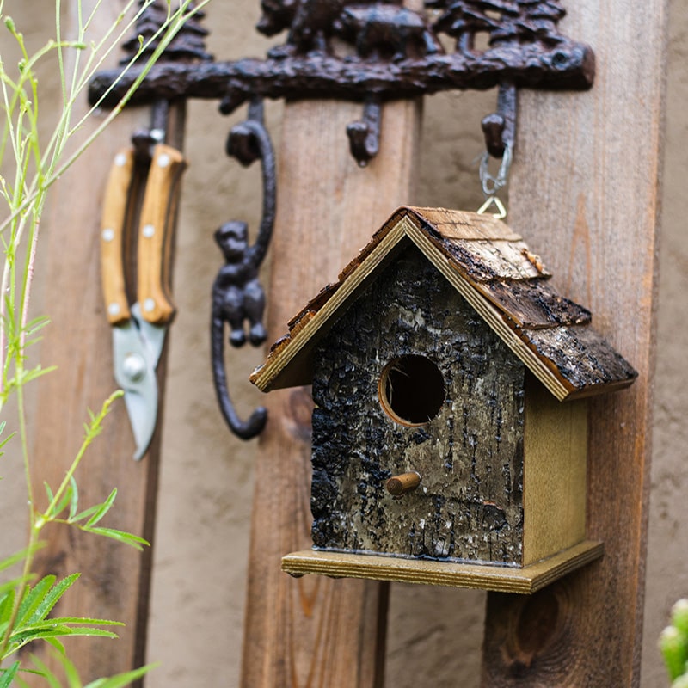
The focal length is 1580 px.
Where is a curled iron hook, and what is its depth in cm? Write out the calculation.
Location: (242, 270)
Edge pixels: (231, 430), (257, 100)
Apparent size = sqrt((257 - 231)**2 + (430 - 100)**2) = 331 px
Real size ~ 20.2 cm
Depth = focal length * real size / apparent size = 1580 * 20.2 / 331 = 96.4 cm
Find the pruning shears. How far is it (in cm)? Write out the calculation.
Location: (150, 277)
Edge pixels: (134, 457), (152, 145)
Apparent size = sqrt((152 - 134)**2 + (457 - 145)**2) = 313 px
Real size ~ 19.5 cm
Depth = focal length * real size / apparent size = 1580 * 19.5 / 313 = 98.4 cm
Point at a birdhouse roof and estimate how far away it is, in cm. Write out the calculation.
Location: (483, 286)
Edge pixels: (323, 289), (633, 369)
Apparent size = sqrt((633 - 323)**2 + (369 - 289)**2) = 320 px
Real size ~ 16.2 cm
Depth = focal length * real size / apparent size = 1580 * 16.2 / 320 = 80.0 cm
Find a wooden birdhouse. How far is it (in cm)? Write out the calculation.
Location: (447, 408)
Edge pixels: (432, 210), (460, 584)
Apparent size = sqrt((460 - 432)**2 + (584 - 210)**2) = 375 px
Real size ~ 19.1 cm
Depth = focal length * real size / apparent size = 1580 * 19.1 / 375 = 80.5 cm
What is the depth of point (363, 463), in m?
0.81
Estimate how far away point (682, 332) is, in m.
1.08
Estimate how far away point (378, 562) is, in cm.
78.8
